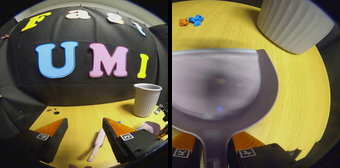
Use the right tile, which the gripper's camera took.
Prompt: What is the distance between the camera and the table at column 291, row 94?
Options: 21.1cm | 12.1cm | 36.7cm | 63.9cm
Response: 21.1cm

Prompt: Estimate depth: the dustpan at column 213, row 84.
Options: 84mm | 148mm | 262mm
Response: 148mm

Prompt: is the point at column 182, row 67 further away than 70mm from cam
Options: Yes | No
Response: Yes

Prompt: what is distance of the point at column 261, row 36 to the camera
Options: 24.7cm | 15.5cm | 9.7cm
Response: 24.7cm

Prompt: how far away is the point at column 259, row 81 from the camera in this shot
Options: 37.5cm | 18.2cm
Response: 18.2cm

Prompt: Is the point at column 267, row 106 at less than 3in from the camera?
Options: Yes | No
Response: No

